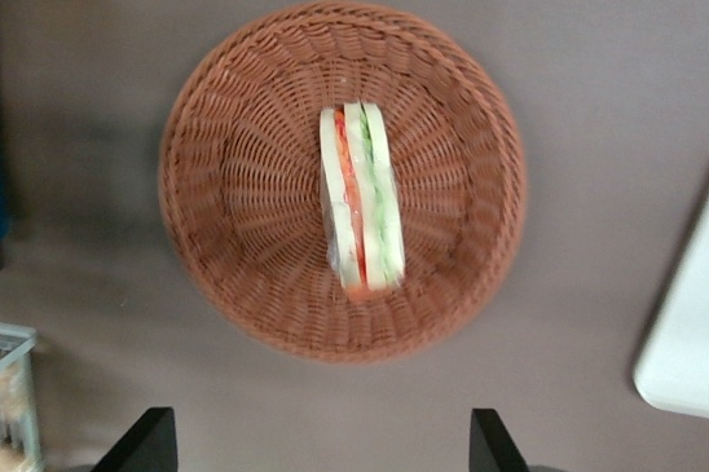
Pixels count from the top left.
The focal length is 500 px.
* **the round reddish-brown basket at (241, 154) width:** 28.7 cm.
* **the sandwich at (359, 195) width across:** 5.3 cm.
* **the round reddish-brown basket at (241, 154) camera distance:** 43.6 cm.
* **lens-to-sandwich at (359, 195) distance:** 35.9 cm.
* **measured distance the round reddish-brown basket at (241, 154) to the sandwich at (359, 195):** 13.6 cm.
